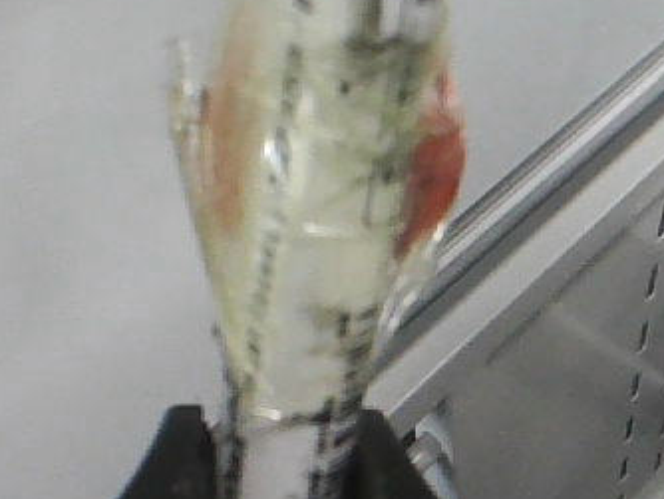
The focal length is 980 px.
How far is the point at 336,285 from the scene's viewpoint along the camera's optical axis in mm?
104

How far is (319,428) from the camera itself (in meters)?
0.113

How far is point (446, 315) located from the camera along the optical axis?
331 millimetres

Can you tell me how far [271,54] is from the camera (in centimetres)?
9.2

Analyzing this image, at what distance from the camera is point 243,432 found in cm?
11.3

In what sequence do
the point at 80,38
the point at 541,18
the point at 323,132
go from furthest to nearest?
the point at 541,18, the point at 80,38, the point at 323,132

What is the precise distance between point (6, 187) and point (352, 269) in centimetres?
9.7

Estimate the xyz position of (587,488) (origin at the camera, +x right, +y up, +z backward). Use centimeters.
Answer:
(13.5, -12.6, -53.8)

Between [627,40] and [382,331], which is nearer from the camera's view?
[382,331]

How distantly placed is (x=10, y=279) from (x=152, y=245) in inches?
1.30

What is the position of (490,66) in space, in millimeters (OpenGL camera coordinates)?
(43, 49, -265)

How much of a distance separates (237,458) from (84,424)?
0.410 feet

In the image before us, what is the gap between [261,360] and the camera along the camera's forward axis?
110 mm

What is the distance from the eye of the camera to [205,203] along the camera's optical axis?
108 millimetres

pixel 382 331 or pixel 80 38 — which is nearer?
pixel 382 331

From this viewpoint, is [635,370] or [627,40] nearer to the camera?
[627,40]

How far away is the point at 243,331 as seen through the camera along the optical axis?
0.110m

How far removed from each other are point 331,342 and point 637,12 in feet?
0.755

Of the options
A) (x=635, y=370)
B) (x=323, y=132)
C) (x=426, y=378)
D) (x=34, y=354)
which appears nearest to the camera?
(x=323, y=132)

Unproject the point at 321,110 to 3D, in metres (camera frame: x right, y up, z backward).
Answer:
(-0.001, 0.013, -0.093)

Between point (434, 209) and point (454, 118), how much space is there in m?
0.010

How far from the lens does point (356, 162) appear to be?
9.7cm
